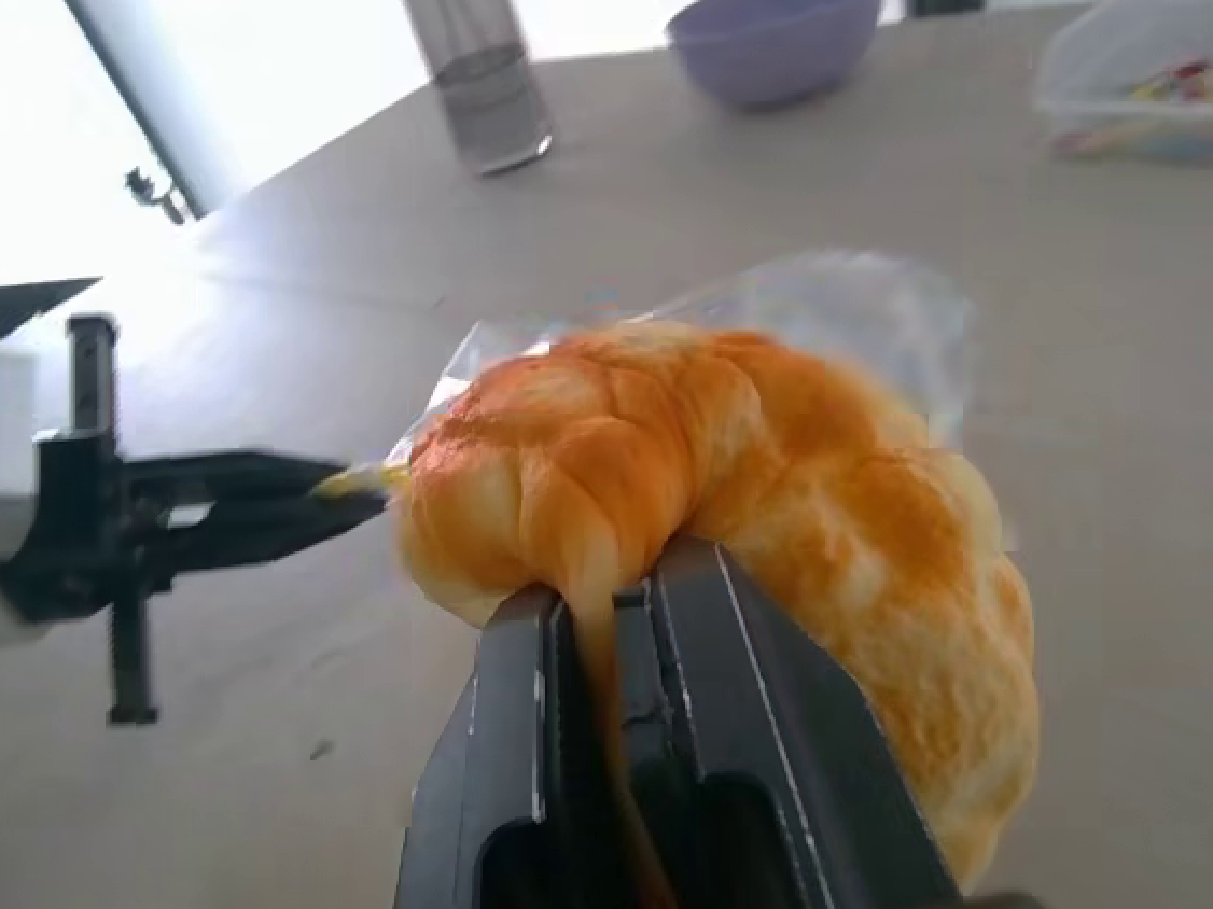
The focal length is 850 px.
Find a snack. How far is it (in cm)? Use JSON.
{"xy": [615, 442], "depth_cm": 9.5}
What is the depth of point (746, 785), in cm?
6.0
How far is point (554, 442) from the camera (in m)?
0.099
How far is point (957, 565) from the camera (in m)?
0.100
